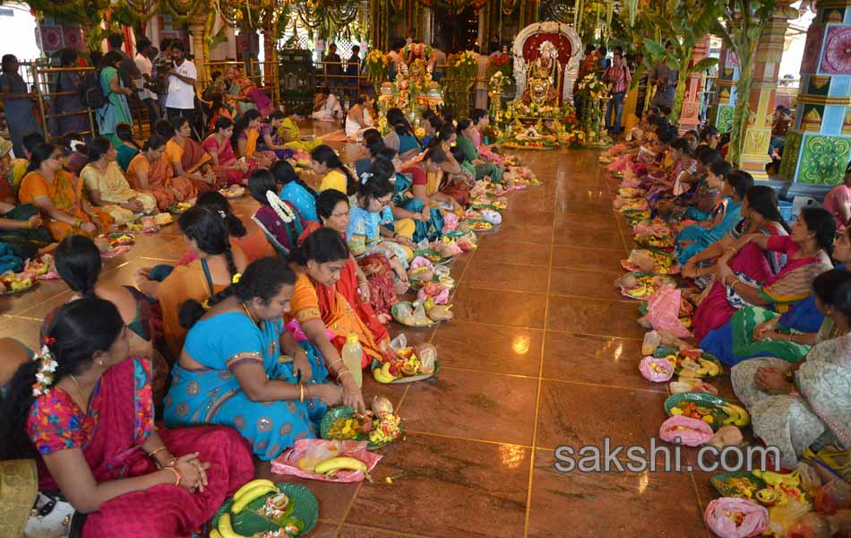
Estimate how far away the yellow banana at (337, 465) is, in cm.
267.2
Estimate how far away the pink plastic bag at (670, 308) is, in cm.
411.7
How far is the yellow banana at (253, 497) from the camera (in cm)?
244.4
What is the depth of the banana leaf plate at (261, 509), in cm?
239.1
